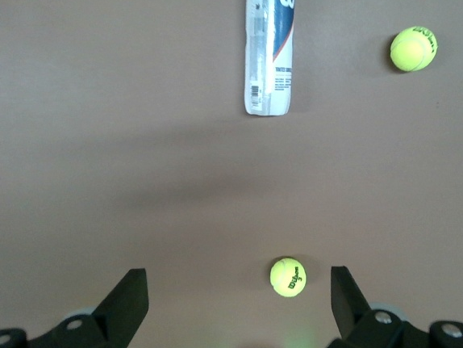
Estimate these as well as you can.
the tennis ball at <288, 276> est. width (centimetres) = 7
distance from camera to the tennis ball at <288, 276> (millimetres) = 578
